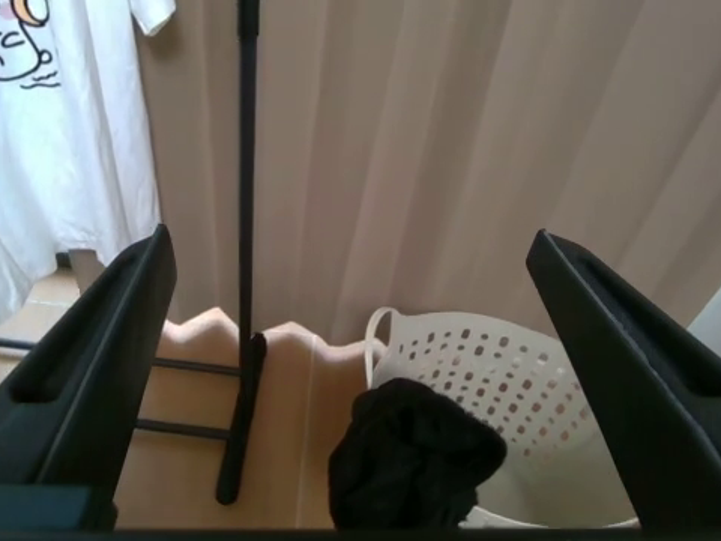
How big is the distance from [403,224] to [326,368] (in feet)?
1.33

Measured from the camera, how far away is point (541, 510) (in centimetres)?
90.9

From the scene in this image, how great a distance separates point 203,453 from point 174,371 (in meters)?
0.23

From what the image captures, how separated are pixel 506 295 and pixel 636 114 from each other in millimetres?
434

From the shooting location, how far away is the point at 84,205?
79.9 centimetres

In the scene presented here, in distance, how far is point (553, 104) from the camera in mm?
854

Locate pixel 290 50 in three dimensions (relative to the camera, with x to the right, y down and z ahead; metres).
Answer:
(-0.116, -0.365, 0.801)

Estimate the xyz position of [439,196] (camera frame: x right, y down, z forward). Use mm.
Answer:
(150, -143, 958)

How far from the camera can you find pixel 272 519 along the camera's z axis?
873mm

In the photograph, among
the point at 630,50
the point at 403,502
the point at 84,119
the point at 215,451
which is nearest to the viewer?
the point at 403,502

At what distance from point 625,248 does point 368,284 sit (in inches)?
21.10

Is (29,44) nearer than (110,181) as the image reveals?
Yes

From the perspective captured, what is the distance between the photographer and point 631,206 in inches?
39.13

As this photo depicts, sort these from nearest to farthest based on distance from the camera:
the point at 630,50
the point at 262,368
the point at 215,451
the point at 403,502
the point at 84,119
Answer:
the point at 403,502 → the point at 84,119 → the point at 630,50 → the point at 215,451 → the point at 262,368

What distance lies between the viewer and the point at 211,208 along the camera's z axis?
1041 millimetres

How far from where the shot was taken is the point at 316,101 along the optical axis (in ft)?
2.91

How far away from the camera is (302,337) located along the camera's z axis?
1.24 metres

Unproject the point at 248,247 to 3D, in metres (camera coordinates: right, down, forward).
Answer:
(-0.178, -0.037, 0.769)

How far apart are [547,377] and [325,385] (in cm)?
48.1

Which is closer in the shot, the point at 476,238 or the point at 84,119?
the point at 84,119

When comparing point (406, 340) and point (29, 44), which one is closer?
point (29, 44)

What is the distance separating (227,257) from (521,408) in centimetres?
69.5

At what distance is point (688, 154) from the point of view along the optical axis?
3.039 ft
